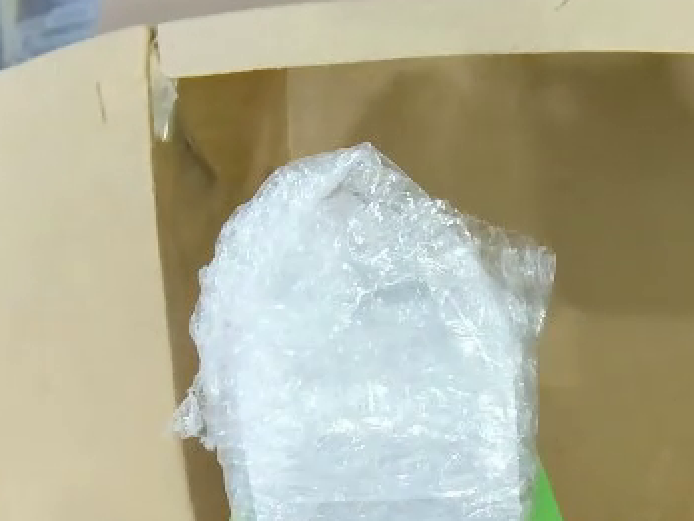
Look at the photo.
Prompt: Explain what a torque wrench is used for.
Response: It tightens a bolt or nut to a set amount of turning force.

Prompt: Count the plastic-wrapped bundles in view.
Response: Just one

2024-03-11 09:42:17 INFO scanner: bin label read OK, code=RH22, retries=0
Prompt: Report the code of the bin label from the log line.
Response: RH22

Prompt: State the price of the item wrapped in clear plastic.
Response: Can't tell from the photo

Prompt: Is the gap between the camera and the wrapped clock located at <371, 378> smaller than 0.21 metres? Reply YES or NO.
Response: YES

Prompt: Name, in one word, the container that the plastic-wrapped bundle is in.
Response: Box

